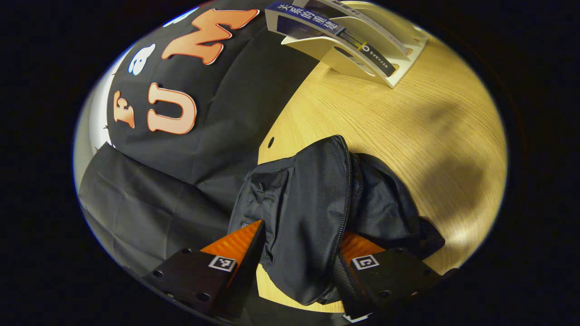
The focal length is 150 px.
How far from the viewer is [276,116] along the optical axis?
68.7 cm

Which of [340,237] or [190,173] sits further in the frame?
[190,173]

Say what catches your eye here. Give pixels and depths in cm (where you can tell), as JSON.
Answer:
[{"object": "slumped black fabric schoolbag", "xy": [317, 213]}, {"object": "light wooden table", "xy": [408, 136], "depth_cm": 13.6}]

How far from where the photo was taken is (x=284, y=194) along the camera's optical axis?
0.921ft

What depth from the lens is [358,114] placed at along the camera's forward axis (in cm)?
22.9

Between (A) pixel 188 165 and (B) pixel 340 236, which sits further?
(A) pixel 188 165

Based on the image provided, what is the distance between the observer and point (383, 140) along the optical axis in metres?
0.172

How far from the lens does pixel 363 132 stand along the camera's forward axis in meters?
0.208

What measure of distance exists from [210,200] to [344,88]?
980 millimetres

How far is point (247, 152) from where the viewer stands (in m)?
0.808

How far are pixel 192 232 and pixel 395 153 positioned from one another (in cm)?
97.3

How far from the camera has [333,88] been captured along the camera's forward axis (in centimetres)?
32.6

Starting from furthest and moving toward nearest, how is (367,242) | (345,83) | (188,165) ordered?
1. (188,165)
2. (345,83)
3. (367,242)

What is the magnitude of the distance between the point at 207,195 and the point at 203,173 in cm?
18.3

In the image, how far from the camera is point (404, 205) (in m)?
0.095

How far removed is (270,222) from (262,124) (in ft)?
1.910

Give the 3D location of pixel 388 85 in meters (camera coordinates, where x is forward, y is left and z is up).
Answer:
(0.161, -0.165, 0.153)

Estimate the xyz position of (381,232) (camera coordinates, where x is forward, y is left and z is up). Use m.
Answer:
(0.094, -0.081, -0.064)
